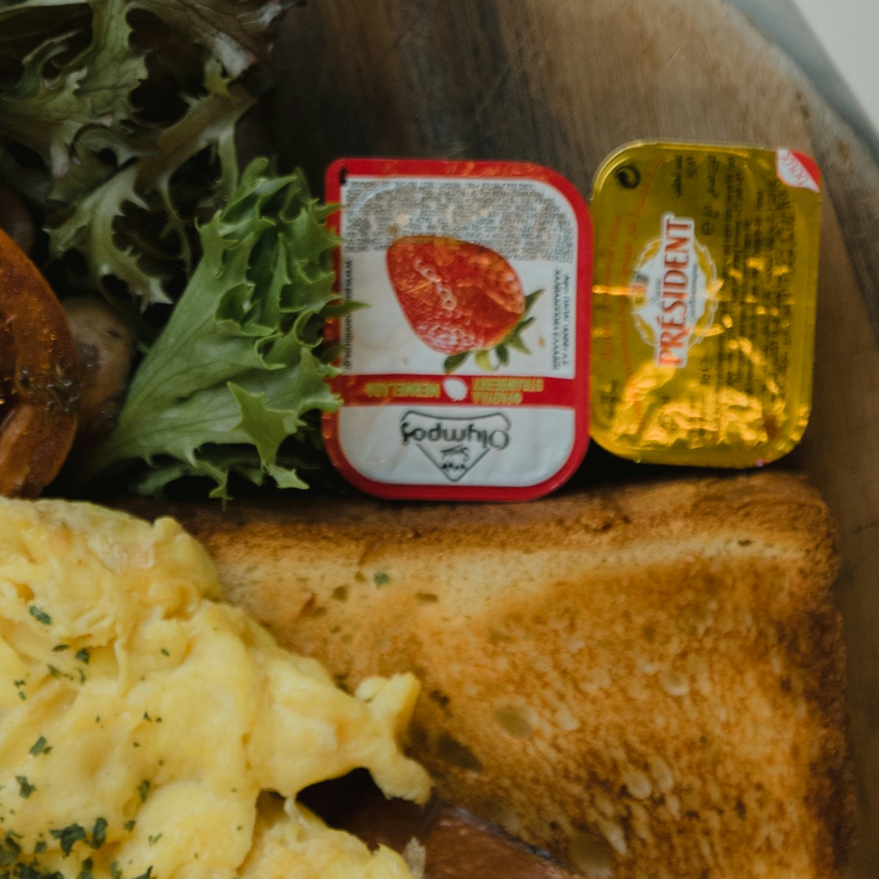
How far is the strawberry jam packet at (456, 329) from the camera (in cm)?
86.5
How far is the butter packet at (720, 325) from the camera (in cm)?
86.5
